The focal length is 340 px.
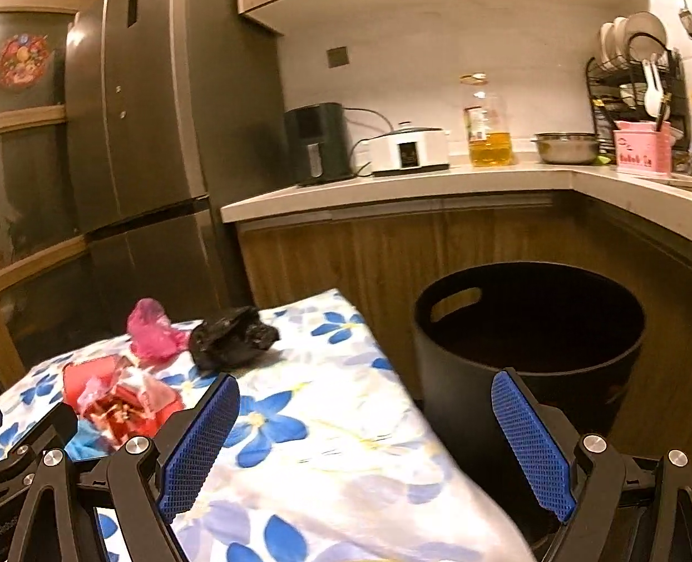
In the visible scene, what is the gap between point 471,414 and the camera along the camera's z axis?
0.735ft

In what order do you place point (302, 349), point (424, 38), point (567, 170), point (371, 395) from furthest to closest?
point (424, 38) > point (567, 170) > point (302, 349) > point (371, 395)

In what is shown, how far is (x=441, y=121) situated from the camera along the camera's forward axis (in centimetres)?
121.2

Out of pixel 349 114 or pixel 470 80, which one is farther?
pixel 349 114

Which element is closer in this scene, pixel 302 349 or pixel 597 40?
pixel 302 349

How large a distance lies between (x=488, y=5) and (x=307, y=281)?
1344mm

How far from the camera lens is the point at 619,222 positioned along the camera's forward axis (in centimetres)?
48.1

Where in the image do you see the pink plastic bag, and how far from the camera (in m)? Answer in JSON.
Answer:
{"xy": [152, 330], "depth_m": 0.403}

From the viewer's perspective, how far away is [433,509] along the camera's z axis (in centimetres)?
18.3

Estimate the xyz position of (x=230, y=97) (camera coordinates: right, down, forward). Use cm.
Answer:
(-40.5, -62.6, 99.1)

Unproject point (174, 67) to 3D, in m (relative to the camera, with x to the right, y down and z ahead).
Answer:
(-0.497, -0.603, 0.730)

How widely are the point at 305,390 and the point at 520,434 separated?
0.28 meters

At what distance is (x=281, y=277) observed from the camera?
40.35 inches

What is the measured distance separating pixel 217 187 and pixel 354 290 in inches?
20.72

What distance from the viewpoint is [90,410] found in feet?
0.77

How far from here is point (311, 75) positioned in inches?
50.59

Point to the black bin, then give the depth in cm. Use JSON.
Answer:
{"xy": [529, 354], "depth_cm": 37.8}

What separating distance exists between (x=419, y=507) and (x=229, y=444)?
0.559ft

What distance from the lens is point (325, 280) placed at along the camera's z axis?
0.98m
